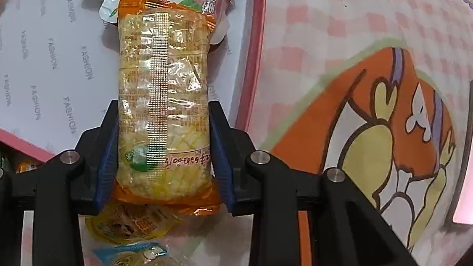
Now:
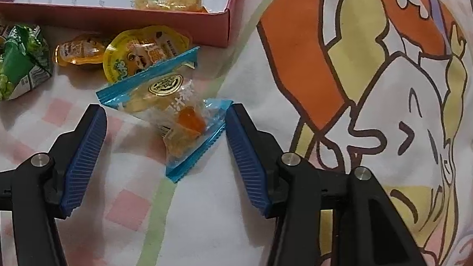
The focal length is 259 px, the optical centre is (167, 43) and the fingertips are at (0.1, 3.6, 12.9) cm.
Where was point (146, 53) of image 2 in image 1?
[134, 223]
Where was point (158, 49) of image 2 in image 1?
[147, 219]
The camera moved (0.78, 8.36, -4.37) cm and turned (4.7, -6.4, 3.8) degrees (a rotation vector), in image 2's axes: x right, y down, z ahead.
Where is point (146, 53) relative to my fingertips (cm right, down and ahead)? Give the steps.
Match in image 1: (134, 223)
Lens distortion: too large to triangulate
Estimated depth ≈ 13.9 cm
Right of the camera = (x - centre x) × depth / focal length = (146 - 167) × 13.9 / 259 = -1.1 cm
Down from the camera = (y - centre y) × depth / focal length = (53 - 43) × 13.9 / 259 = 0.5 cm
From the fingertips = (right, down, depth) - fingertips = (-1.1, 0.5, 13.9) - (0.1, 3.6, 12.9) = (-1.2, -3.1, 1.0) cm
Is that point where the fingertips would close? no
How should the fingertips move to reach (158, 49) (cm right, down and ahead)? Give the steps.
Match in image 1: (147, 219)
Lens distortion: too large to triangulate
Estimated depth ≈ 13.9 cm
Right of the camera = (x - centre x) × depth / focal length = (158 - 167) × 13.9 / 259 = -0.5 cm
Down from the camera = (y - centre y) × depth / focal length = (49 - 43) × 13.9 / 259 = 0.3 cm
From the fingertips = (right, down, depth) - fingertips = (-0.5, 0.3, 13.9) - (0.1, 3.6, 12.9) = (-0.6, -3.3, 1.0) cm
Is that point where the fingertips would close? no
